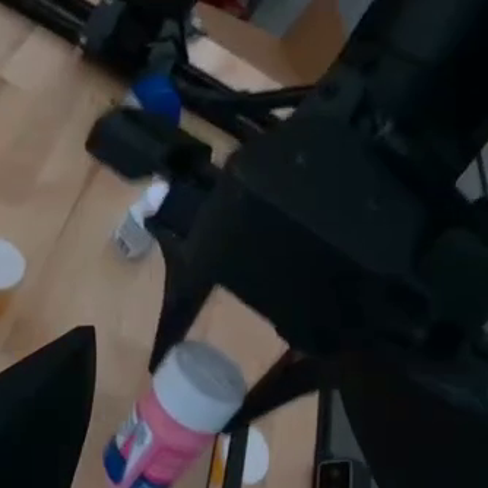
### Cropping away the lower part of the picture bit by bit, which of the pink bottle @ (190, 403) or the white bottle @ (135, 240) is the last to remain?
the white bottle

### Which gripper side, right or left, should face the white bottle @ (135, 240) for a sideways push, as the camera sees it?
left

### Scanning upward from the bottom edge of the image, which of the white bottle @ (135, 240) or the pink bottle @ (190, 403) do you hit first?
the pink bottle

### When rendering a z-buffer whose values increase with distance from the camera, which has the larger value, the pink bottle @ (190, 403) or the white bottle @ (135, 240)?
the white bottle

